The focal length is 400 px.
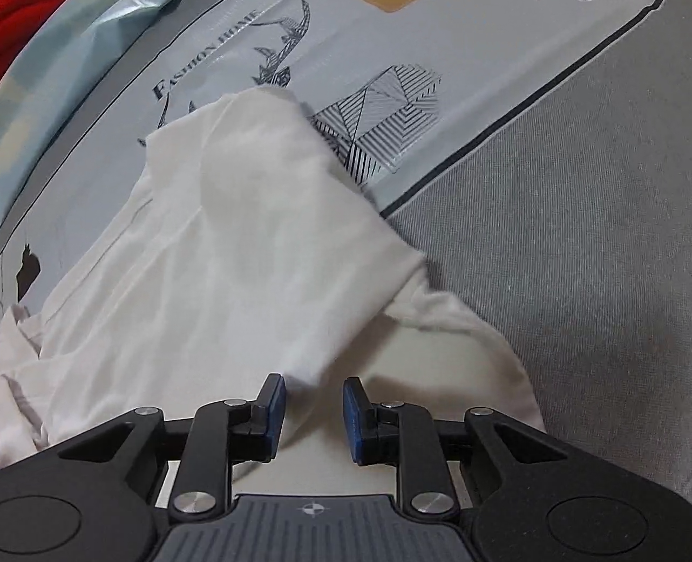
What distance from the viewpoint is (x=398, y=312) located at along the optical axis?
0.180 m

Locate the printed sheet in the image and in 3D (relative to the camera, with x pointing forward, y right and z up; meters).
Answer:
(372, 26), at (0.252, 0.022, 0.184)

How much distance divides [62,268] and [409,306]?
12.75 inches

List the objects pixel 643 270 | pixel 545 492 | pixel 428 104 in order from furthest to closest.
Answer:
pixel 428 104 → pixel 643 270 → pixel 545 492

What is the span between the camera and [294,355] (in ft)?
0.549

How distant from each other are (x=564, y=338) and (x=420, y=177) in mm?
110

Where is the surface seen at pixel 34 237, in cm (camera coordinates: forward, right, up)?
(35.6, -34.9, 5.2)

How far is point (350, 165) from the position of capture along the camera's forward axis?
0.226 m

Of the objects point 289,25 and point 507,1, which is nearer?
point 507,1

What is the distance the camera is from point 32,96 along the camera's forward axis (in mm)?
421

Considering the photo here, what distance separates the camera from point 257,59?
0.933ft

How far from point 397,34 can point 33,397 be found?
42.0 centimetres

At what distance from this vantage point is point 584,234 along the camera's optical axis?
170mm

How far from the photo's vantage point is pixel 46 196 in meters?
0.369

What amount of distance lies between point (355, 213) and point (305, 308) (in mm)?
54

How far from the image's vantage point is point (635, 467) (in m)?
0.133

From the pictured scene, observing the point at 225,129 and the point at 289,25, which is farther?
the point at 289,25

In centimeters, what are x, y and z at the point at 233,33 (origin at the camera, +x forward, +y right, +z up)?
(30.9, -9.7, 22.8)
